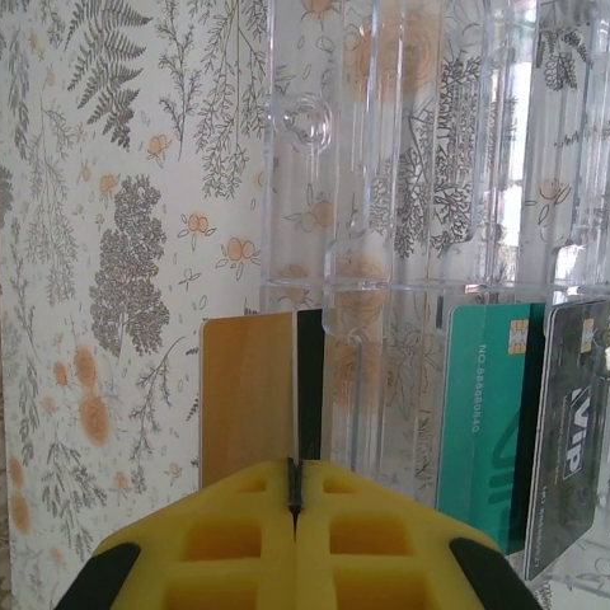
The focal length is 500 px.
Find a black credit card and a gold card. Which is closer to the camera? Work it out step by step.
Black credit card: pixel (578, 333), depth ≈ 15.3 cm
Gold card: pixel (245, 350), depth ≈ 12.4 cm
Depths: 12.4 < 15.3
Closer: gold card
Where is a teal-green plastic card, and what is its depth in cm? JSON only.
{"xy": [488, 337], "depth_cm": 14.7}
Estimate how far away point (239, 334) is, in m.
0.126
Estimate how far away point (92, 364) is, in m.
0.381
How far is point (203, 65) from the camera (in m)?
0.287
